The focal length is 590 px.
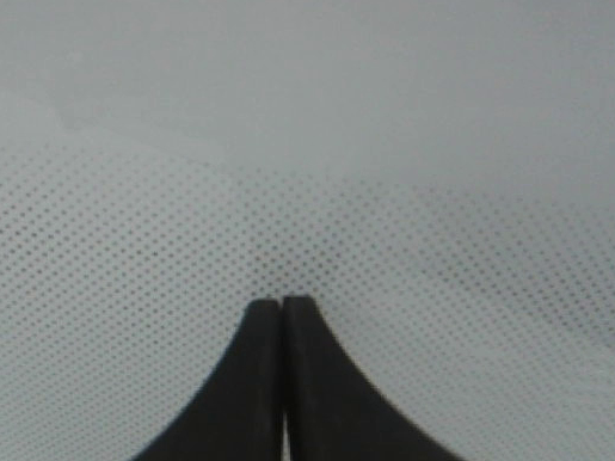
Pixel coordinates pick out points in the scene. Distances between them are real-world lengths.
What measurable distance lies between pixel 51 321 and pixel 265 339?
8.5 centimetres

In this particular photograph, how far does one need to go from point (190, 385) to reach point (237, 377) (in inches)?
3.09

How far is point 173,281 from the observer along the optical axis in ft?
0.50

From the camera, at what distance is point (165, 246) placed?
0.495ft

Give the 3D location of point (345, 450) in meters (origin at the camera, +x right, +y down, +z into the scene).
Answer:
(0.004, 0.025, 0.070)

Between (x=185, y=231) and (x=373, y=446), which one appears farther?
(x=185, y=231)

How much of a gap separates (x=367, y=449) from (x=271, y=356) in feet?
0.09

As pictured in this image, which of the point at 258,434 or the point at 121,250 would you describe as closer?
the point at 258,434

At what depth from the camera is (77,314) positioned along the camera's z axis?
0.16 metres

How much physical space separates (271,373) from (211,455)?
2.3cm

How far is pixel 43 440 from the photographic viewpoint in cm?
16.9

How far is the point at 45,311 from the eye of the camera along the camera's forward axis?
0.517 feet

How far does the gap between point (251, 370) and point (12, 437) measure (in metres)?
0.12

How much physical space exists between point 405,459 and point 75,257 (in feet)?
0.37

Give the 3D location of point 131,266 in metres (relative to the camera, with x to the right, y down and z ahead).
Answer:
(-0.046, 0.009, 0.153)

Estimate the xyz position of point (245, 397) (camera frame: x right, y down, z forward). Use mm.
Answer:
(-9, 23, 83)

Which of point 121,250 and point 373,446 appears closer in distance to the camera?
point 373,446

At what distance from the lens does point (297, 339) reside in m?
0.10

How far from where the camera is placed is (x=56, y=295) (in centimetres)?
15.6

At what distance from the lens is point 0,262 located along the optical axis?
15.4 centimetres

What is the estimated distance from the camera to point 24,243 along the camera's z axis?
153mm
